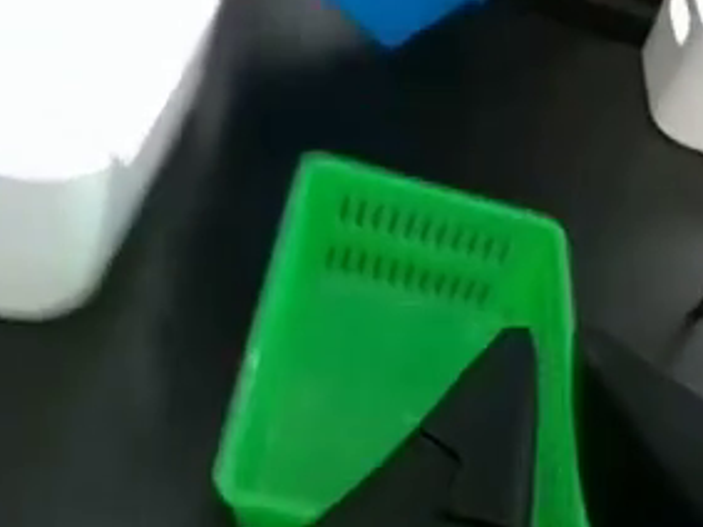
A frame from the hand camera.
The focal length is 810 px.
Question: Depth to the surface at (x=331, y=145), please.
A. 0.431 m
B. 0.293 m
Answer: A

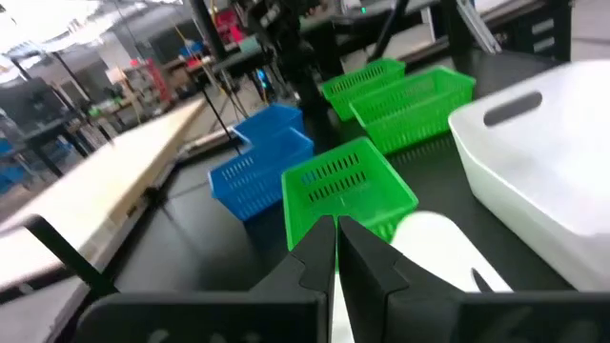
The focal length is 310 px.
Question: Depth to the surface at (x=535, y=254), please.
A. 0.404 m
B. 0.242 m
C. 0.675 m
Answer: B

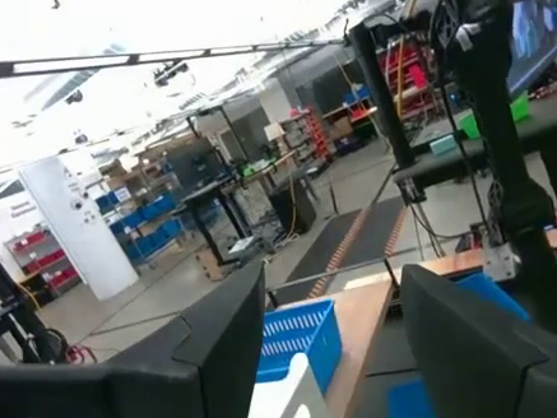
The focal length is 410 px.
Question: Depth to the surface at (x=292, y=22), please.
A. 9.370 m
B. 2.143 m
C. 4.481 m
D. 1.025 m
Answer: C

